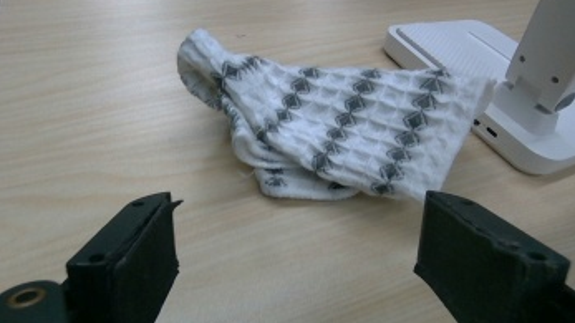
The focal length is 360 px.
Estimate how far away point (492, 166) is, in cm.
23.0
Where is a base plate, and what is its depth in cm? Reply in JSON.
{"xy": [461, 45], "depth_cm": 29.2}
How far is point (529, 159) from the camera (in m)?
0.218
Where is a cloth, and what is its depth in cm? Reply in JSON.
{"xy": [343, 131], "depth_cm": 19.3}
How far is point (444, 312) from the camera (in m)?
0.163
